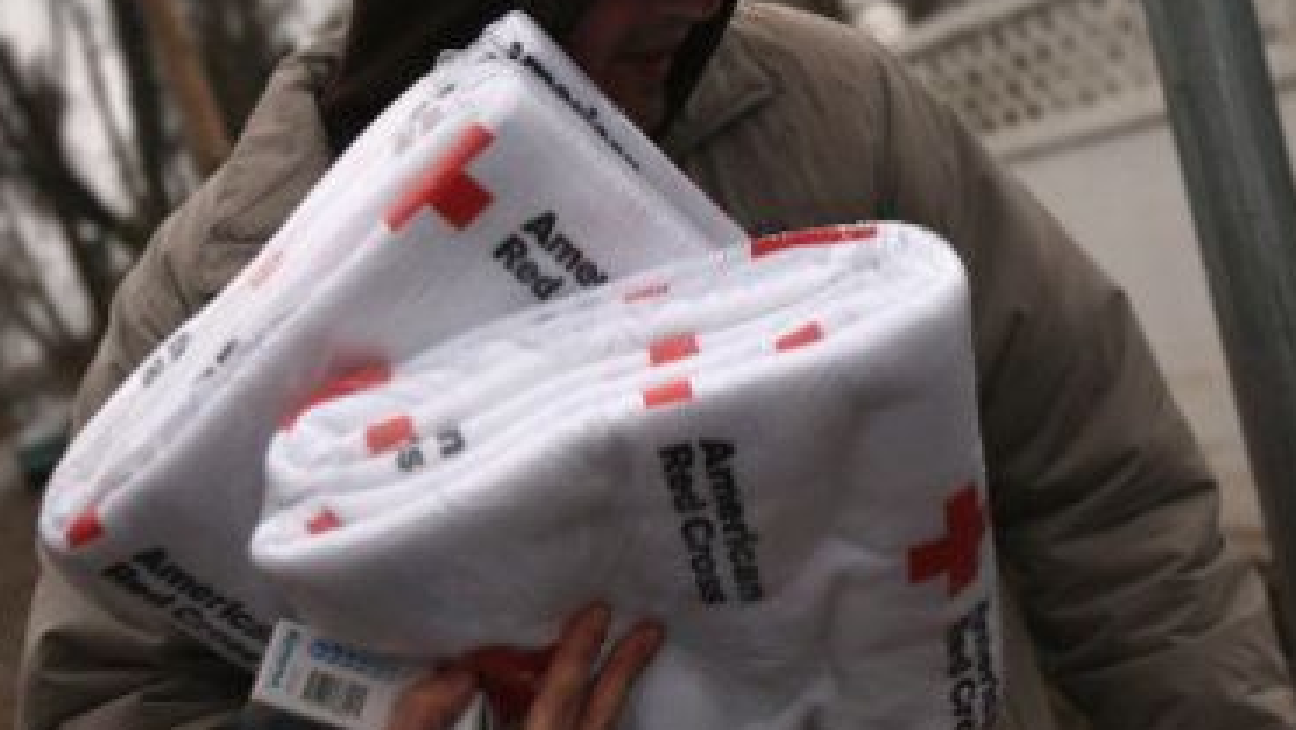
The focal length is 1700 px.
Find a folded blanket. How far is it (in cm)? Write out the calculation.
Pixel: (679, 511)
Endpoints: (267, 497), (986, 511)
Span in pixels = sqrt((986 - 267)^2 + (511 - 497)^2) = 719 px
Real span: about 38.0 cm
Distance from the camera = focal length * real span / span in pixels = 1700 * 38.0 / 719 = 89.8 cm
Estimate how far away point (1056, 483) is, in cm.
131.8
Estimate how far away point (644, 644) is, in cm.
94.7
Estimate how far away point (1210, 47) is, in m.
1.239
